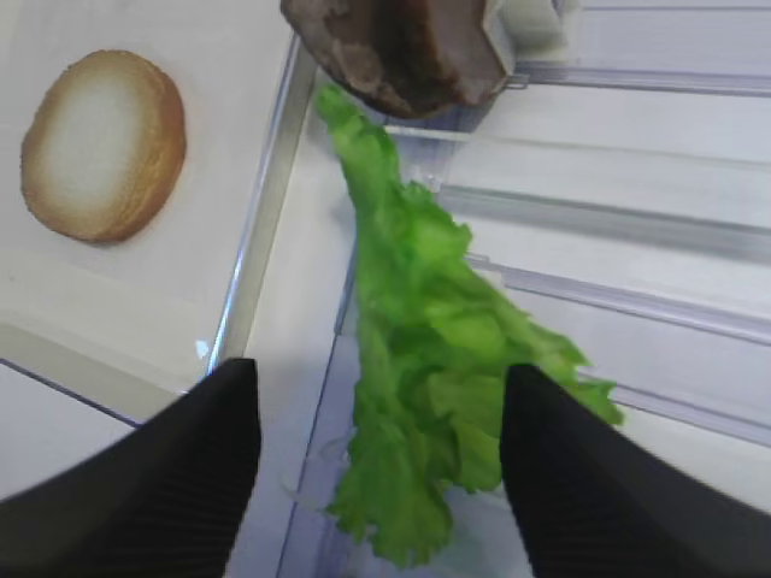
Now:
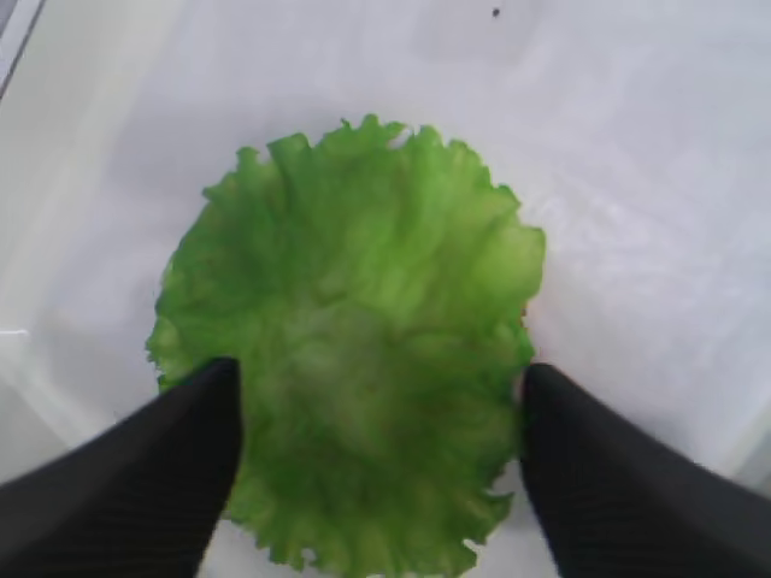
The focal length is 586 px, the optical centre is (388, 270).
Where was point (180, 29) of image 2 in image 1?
[15, 54]
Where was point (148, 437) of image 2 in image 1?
on the gripper
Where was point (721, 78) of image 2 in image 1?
out of view
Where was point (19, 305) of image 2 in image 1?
out of view
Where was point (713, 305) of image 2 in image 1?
[256, 49]
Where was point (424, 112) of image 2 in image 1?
[127, 31]
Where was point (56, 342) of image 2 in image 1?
out of view
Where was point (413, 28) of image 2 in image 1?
out of view
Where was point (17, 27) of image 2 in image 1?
out of view
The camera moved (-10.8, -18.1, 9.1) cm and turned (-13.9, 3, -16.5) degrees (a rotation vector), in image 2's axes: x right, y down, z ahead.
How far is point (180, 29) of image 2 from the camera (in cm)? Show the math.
In image 1: (15, 54)
Lens distortion: small
Corrected for the turn = (15, 54) rotated by (13.9, -3, 16.5) degrees = (21, -268)
Shift in y = -268 - 29 = -297 px
Pixels from centre = -268 - 270 = -538 px
Depth = (focal length × move down - pixels from centre × move ahead) / shift = (586 × (-18.1) - (-538) × 9.1) / (-297) = (-10606.6 - (-4895.8)) / (-297) = -5710.8 / (-297) = 19.2 cm
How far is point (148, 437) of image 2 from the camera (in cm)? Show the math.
In image 1: it moves with the camera, so can't triangulate
Estimated depth ≈ 8.4 cm
